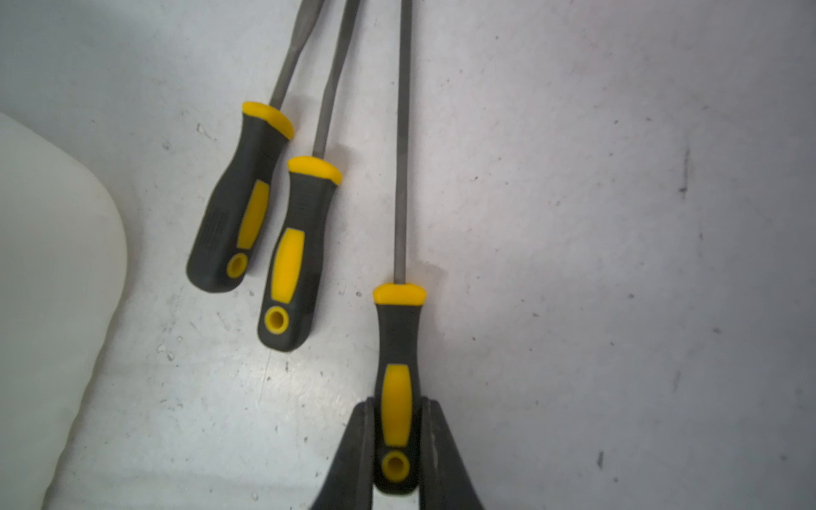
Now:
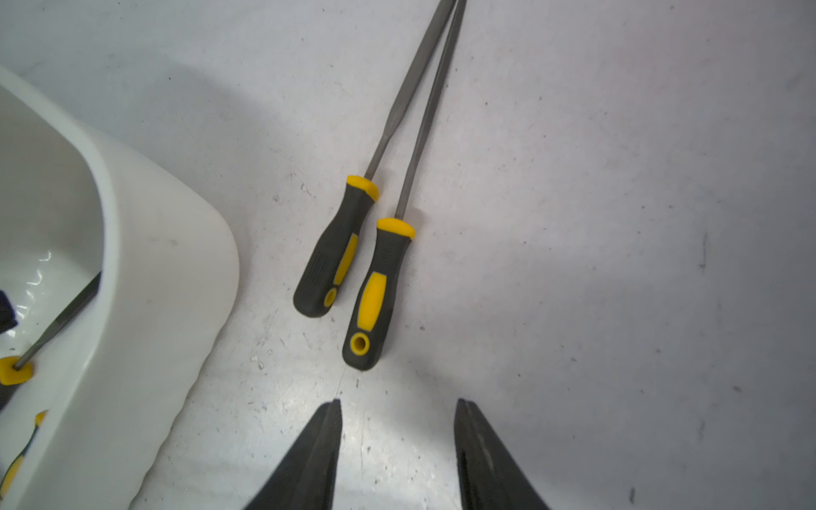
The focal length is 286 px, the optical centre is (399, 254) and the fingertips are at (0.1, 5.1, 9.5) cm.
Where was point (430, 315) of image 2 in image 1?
[367, 277]
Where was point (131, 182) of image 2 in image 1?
out of view
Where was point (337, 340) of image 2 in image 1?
[258, 317]
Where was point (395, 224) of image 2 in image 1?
[312, 164]
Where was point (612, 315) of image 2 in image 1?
[579, 258]
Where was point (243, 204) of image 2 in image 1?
[126, 157]
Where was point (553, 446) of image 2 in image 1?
[514, 415]
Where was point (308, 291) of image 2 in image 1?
[203, 259]
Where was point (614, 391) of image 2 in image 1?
[581, 347]
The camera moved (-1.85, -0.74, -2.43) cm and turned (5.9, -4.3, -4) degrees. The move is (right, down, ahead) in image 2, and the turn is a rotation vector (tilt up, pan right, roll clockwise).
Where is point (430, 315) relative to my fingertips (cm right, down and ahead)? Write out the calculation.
In image 1: (367, 277)
Lens distortion: small
Corrected for the turn = (367, 277) rotated by (-5.9, 4.3, 4) degrees = (386, 305)
Parallax in x = 386 - 430 = -44 px
Pixels from centre = 386 - 399 = -13 px
Depth = (focal length * move right - pixels from centre * move ahead) / parallax = (286 * (-1.85) - (-13) * (-2.43)) / (-44) = (-529.1 - 31.59) / (-44) = -560.69 / (-44) = 12.7 cm
Right of the camera ~ 1.4 cm
Down from the camera ~ 2.5 cm
Offset = (right, down, depth) - fingertips = (1.4, 2.5, 12.7) - (0.1, 5.1, 9.5) = (1.3, -2.6, 3.2) cm
Between the fingers? no
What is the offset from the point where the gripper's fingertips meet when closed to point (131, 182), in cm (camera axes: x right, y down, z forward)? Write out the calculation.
In image 1: out of view, so can't triangulate
Estimated depth ~ 9.6 cm
Right of the camera = (x - centre x) * depth / focal length = (131 - 399) * 9.6 / 286 = -9.0 cm
Down from the camera = (y - centre y) * depth / focal length = (182 - 254) * 9.6 / 286 = -2.4 cm
Offset = (right, down, depth) - fingertips = (-9.0, -2.4, 9.6) - (0.1, 5.1, 9.5) = (-9.1, -7.5, 0.1) cm
Between the fingers? no
